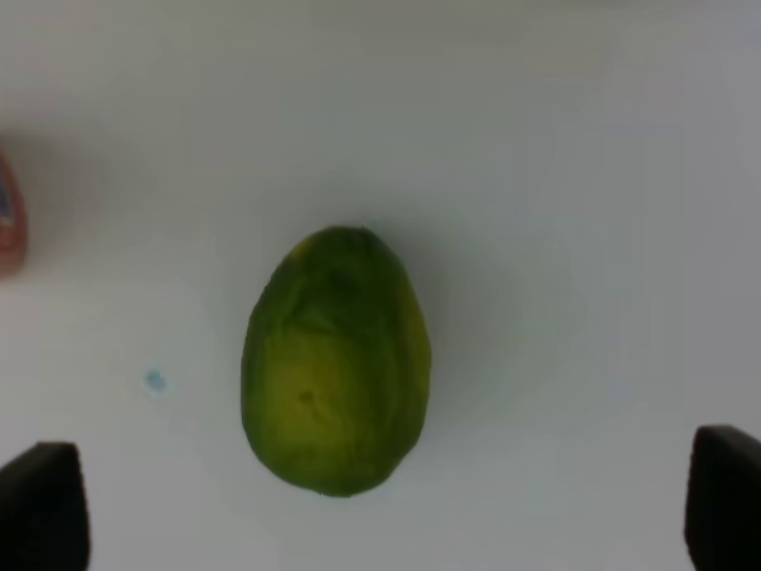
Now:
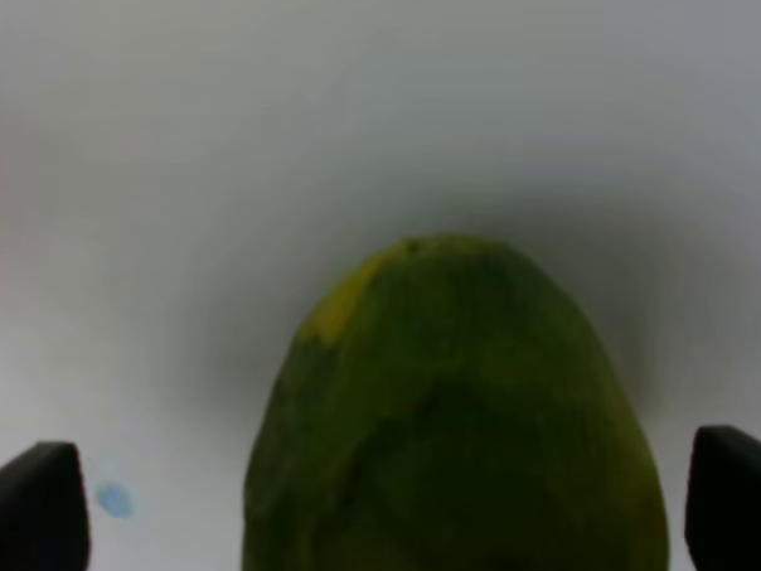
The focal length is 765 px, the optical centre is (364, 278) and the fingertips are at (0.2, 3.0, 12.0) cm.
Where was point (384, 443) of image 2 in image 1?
[308, 290]
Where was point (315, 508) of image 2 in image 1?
[279, 317]
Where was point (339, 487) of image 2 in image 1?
[290, 307]
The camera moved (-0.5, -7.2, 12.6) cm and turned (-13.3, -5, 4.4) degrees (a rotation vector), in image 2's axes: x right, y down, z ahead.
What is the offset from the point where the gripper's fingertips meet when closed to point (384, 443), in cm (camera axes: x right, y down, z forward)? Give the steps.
Same point in image 1: (308, 290)
Lens distortion: small
Without the rotation = (308, 290) rotated by (13.3, 5, -4.4) degrees = (369, 112)
Parallax in y = 112 - 443 = -331 px
Pixels from centre = 112 - 278 = -166 px
Depth = (focal length * move down - pixels from centre * move ahead) / parallax = (765 * (-7.2) - (-166) * 12.6) / (-331) = (-5508 - (-2091.6)) / (-331) = -3416.4 / (-331) = 10.3 cm
Right of the camera = (x - centre x) * depth / focal length = (384 - 364) * 10.3 / 765 = 0.3 cm
Down from the camera = (y - centre y) * depth / focal length = (443 - 278) * 10.3 / 765 = 2.2 cm
From the fingertips = (right, down, depth) - fingertips = (0.3, 2.2, 10.3) - (0.2, 3.0, 12.0) = (0.1, -0.8, -1.7) cm
Would closing now pinch that exact spot? maybe
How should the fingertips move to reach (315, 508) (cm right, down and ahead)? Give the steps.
Same point in image 1: (279, 317)
Lens distortion: small
Without the rotation = (279, 317) rotated by (13.3, 5, -4.4) degrees = (342, 142)
Parallax in y = 142 - 508 = -366 px
Pixels from centre = 142 - 278 = -136 px
Depth = (focal length * move down - pixels from centre * move ahead) / parallax = (765 * (-7.2) - (-136) * 12.6) / (-366) = (-5508 - (-1713.6)) / (-366) = -3794.4 / (-366) = 10.4 cm
Right of the camera = (x - centre x) * depth / focal length = (315 - 364) * 10.4 / 765 = -0.7 cm
Down from the camera = (y - centre y) * depth / focal length = (508 - 278) * 10.4 / 765 = 3.1 cm
From the fingertips = (right, down, depth) - fingertips = (-0.7, 3.1, 10.4) - (0.2, 3.0, 12.0) = (-0.9, 0.1, -1.6) cm
Would closing now pinch that exact spot? yes
